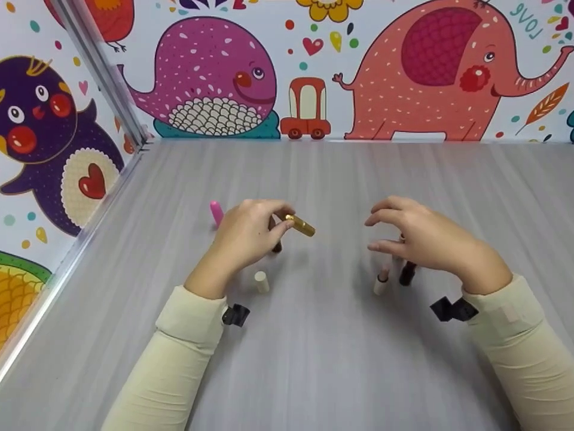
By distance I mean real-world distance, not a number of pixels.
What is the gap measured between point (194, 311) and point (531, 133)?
0.907 m

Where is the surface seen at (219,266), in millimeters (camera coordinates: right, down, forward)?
(-86, 66, 413)

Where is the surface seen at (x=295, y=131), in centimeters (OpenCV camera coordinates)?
(2.5, -23.1, 85.3)

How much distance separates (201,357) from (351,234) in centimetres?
34.7

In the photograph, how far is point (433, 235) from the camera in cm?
37.6

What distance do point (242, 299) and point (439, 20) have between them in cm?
66.9

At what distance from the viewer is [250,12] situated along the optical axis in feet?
2.134

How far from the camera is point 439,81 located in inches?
27.60

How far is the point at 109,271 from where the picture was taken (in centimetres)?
61.7

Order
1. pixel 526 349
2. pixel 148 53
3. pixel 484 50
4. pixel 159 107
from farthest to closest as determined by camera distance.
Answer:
pixel 159 107 → pixel 148 53 → pixel 484 50 → pixel 526 349

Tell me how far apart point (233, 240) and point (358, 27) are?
529mm

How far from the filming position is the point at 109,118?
0.826 metres

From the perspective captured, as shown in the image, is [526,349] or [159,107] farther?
[159,107]

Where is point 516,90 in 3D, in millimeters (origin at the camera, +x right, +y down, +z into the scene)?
(543, -295, 687)

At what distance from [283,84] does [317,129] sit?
0.147 metres

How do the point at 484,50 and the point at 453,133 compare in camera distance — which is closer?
the point at 484,50

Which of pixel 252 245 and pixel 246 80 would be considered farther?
pixel 246 80

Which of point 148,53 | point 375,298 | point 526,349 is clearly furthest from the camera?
point 148,53

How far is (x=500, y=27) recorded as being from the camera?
23.59 inches

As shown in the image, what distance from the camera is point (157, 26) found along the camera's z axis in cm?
69.7

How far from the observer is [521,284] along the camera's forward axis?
1.097 ft

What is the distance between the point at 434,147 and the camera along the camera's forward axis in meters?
0.767

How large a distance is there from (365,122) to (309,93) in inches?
6.61
